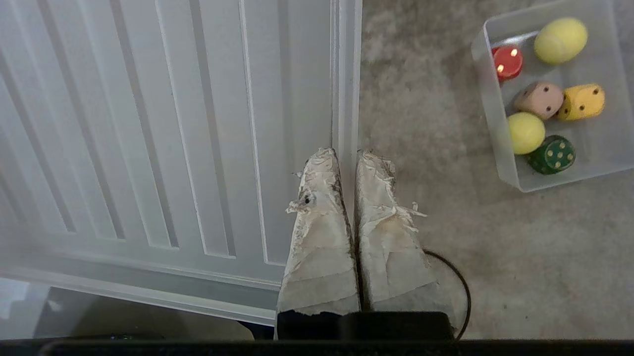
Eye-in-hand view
The distance of the green die located at <552, 155> from the spot at <438, 100> is about 194 millimetres.
The distance of the spot at <537, 248> from the spot at <589, 247> is about 87 millimetres.
The distance of the spot at <465, 167> from the spot at <367, 124> is about 185 millimetres.
